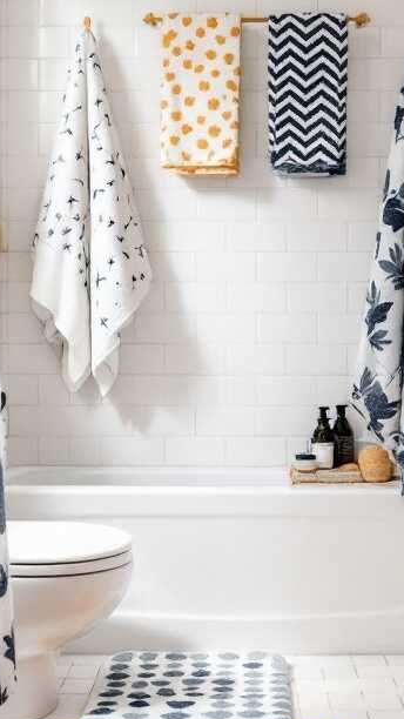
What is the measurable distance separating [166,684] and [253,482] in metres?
0.87

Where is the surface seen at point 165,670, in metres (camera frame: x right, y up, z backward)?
(-0.11, -0.94, -3.80)

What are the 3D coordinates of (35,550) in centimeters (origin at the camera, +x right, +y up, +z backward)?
(-44, -50, -328)

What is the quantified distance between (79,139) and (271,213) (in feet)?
2.35

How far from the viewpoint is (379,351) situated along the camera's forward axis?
4080 millimetres

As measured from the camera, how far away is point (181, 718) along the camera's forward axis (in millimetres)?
3368

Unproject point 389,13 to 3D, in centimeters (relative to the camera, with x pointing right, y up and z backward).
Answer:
(65, 120, -429)

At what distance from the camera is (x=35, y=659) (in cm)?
341

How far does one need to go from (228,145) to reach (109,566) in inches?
63.7

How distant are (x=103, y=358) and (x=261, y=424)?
1.99 feet

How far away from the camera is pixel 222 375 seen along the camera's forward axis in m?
4.39

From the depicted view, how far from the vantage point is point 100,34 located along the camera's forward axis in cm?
435

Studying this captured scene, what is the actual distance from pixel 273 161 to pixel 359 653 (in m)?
1.66

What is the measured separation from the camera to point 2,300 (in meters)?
4.39

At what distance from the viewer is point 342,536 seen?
156 inches

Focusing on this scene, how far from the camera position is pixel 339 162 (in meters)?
4.21

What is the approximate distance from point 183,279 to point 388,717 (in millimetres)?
1681

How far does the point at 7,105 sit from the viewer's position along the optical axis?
14.4ft
